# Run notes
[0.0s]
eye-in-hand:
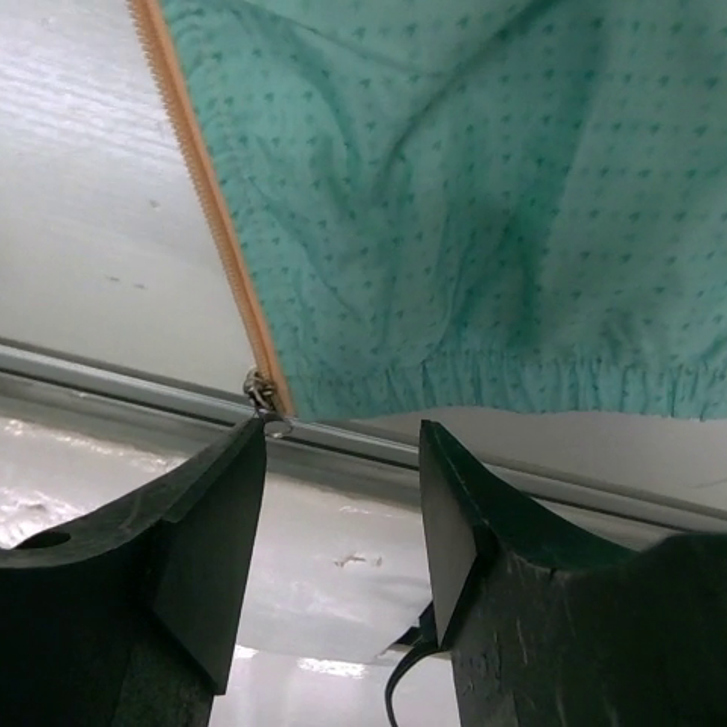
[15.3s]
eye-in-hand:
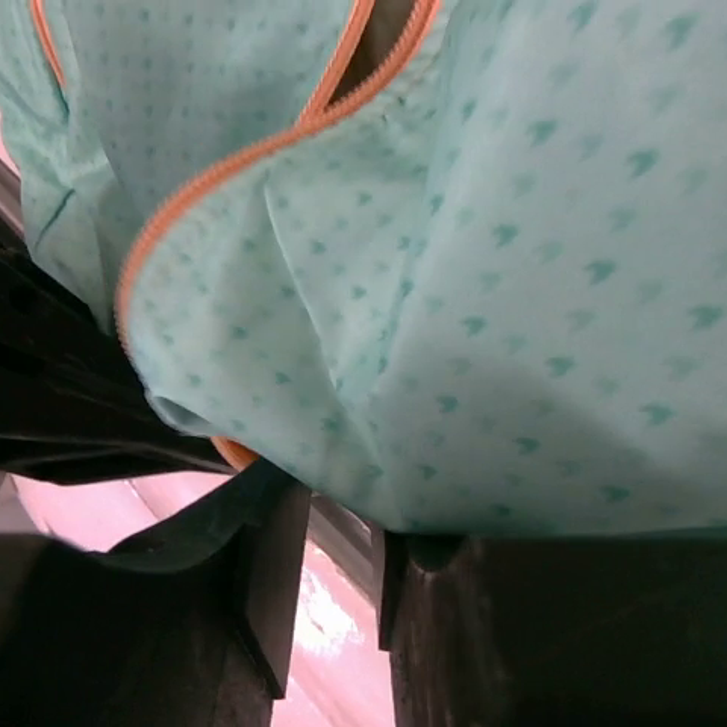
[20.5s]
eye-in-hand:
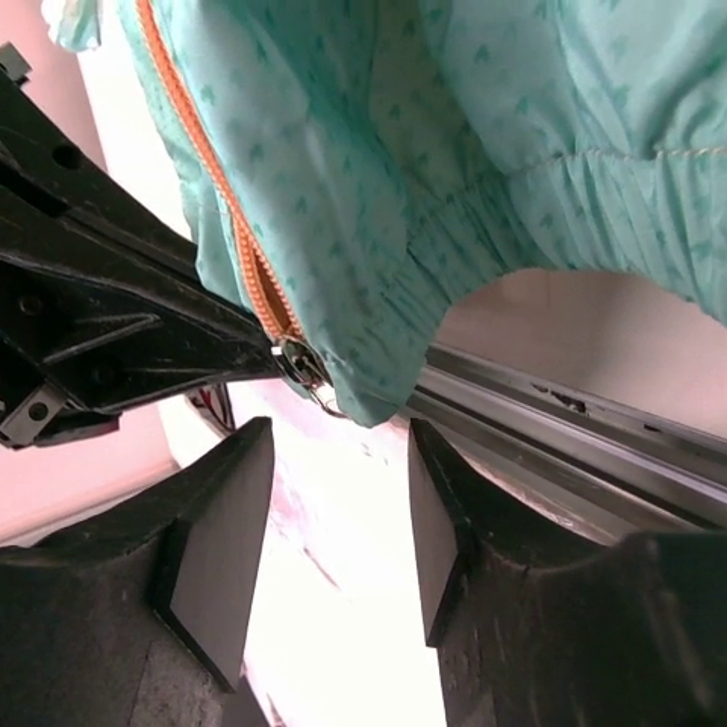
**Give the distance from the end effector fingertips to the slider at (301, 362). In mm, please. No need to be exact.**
28

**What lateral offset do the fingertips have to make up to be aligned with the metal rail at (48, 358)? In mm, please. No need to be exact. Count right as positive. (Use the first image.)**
-97

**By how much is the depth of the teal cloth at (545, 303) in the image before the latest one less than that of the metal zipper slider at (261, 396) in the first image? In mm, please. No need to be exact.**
127

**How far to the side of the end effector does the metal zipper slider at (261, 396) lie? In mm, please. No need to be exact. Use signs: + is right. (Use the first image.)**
-28

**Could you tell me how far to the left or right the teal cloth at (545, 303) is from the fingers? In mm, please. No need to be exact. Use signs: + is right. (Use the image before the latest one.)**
27

